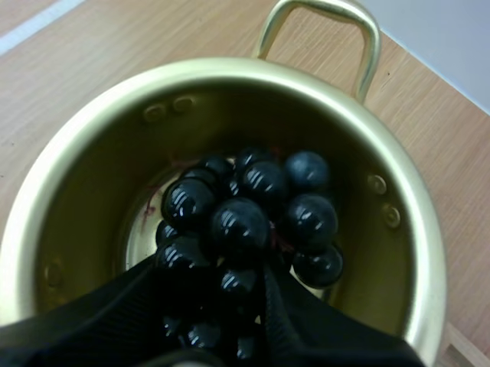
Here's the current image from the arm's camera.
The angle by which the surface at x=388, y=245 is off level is 76°.
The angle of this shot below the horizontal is 74°.
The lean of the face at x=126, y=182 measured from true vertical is 10°.
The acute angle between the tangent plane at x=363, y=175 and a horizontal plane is 77°.
